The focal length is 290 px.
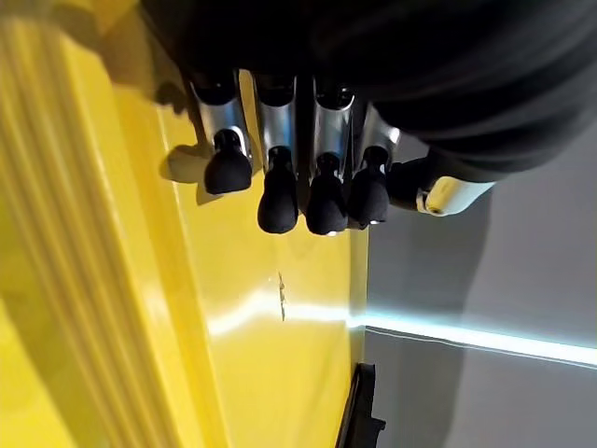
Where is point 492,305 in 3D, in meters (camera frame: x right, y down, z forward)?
(0.519, 0.180, 0.804)

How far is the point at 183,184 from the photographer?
10.4 cm

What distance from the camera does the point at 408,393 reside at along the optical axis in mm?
967

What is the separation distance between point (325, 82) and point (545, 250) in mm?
872

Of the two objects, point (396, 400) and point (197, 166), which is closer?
point (197, 166)

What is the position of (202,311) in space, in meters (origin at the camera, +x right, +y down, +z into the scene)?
(-0.040, 0.028, 0.115)

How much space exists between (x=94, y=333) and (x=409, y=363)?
997 mm

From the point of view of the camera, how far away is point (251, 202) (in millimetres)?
134

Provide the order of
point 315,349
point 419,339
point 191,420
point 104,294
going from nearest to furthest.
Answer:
point 104,294, point 191,420, point 315,349, point 419,339

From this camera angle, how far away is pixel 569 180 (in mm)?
664

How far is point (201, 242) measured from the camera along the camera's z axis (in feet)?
0.369

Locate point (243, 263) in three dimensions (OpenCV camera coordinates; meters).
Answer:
(-0.029, 0.011, 0.137)

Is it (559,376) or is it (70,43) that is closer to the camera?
(70,43)

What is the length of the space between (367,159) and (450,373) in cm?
100.6

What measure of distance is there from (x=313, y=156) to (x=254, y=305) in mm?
80

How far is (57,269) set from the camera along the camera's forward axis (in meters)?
0.087

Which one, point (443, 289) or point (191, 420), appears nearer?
point (191, 420)

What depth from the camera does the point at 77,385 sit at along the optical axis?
3.98 inches

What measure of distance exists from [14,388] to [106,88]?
0.309 ft

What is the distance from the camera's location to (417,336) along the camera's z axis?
896 mm

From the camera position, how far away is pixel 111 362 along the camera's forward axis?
0.323 feet

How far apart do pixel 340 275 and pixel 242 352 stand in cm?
16.4

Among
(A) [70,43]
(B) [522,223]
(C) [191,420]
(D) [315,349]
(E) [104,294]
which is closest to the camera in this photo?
(A) [70,43]
